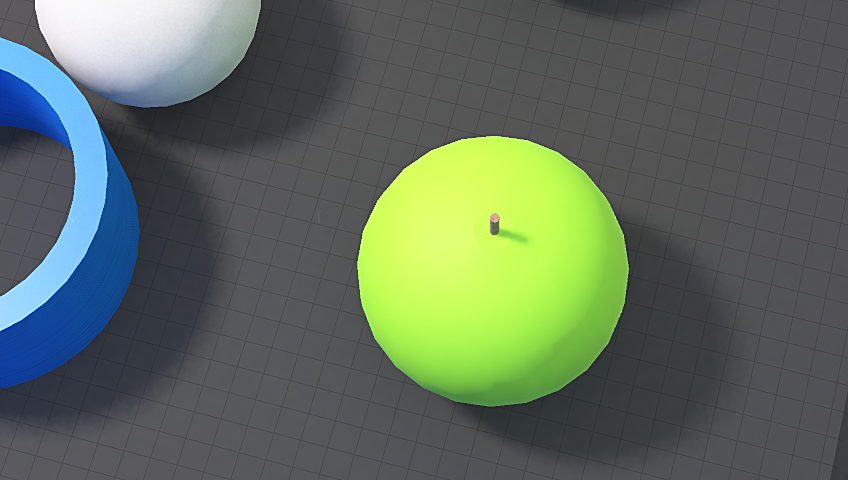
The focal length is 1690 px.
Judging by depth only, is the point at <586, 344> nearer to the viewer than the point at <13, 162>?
yes

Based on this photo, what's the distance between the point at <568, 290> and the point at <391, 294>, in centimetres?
4.7

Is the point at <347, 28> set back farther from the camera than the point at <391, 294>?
yes

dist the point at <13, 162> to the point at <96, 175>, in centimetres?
6.5

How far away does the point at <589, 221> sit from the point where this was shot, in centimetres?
44.6

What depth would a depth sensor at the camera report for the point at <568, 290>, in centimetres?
43.8

